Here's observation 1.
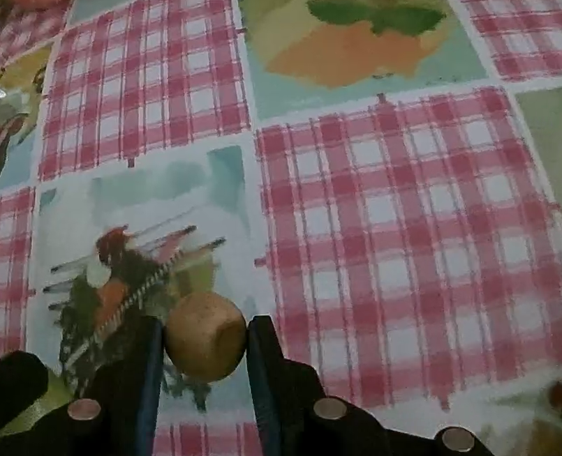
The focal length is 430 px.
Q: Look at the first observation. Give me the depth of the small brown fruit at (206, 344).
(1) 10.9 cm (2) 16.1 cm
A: (1)
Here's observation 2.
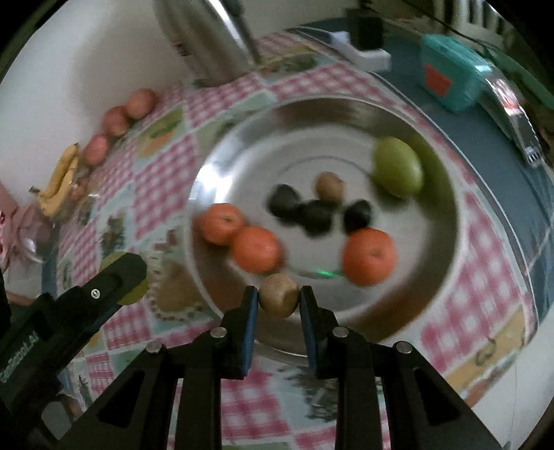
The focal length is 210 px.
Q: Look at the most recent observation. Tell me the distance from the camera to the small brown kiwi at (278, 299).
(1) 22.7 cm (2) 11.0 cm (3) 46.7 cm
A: (2)
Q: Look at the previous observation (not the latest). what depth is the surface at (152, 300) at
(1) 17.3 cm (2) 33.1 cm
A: (1)
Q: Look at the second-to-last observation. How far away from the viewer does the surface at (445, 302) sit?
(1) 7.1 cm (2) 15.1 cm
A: (2)
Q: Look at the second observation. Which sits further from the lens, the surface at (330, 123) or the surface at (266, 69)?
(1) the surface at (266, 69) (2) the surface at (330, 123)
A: (1)
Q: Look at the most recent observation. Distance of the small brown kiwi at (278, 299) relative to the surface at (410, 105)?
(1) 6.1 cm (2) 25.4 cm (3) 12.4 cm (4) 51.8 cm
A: (2)
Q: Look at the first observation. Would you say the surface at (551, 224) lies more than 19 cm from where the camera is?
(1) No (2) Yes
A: (1)
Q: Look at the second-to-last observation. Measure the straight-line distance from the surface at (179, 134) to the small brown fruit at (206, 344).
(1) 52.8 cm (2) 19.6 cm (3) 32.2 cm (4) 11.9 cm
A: (4)
